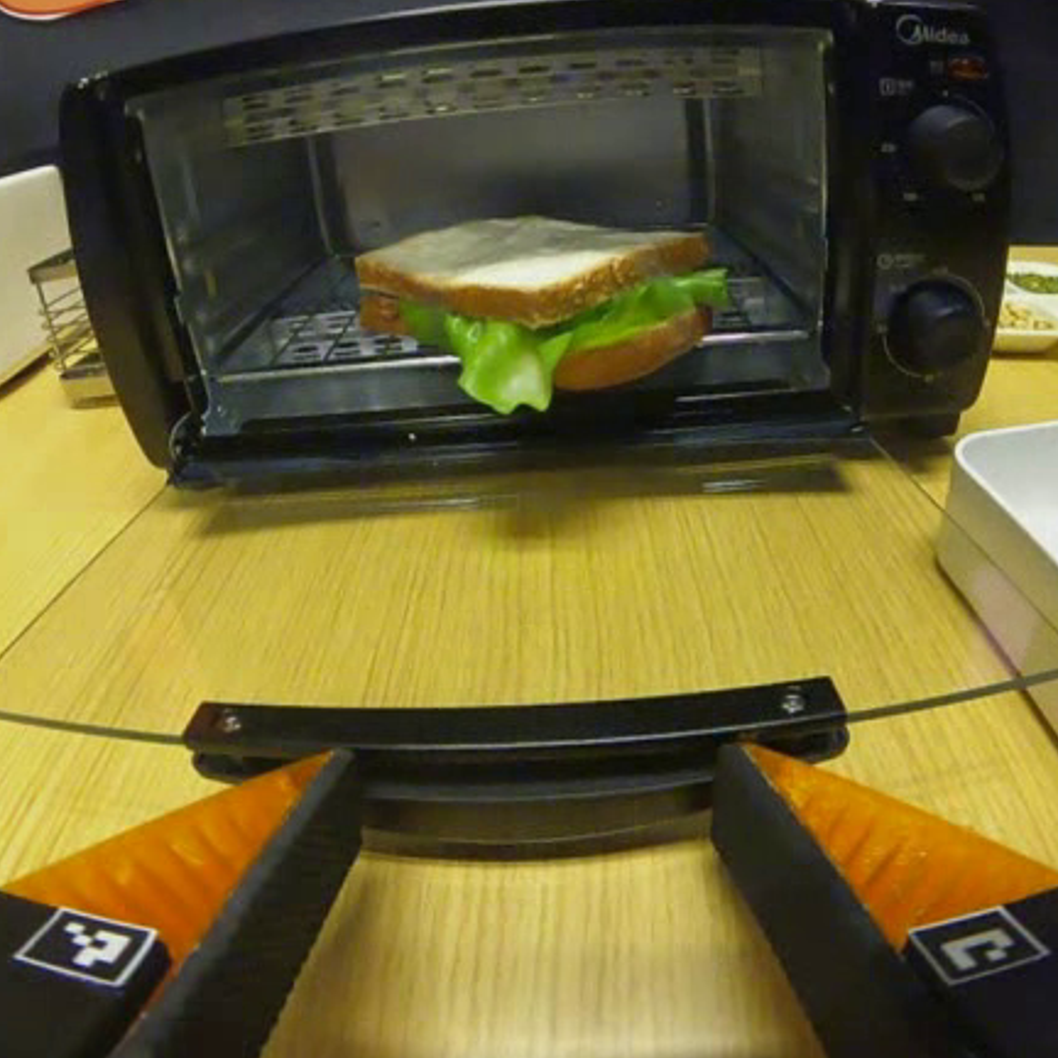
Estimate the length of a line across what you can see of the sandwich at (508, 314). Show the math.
Physical span ~ 13.6 cm
Endpoints: (361, 323), (728, 303)
Span in pixels = sqrt((728 - 361)**2 + (323 - 303)**2) = 368 px
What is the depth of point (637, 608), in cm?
22.4
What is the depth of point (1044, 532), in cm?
21.8
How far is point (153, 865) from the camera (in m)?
0.090
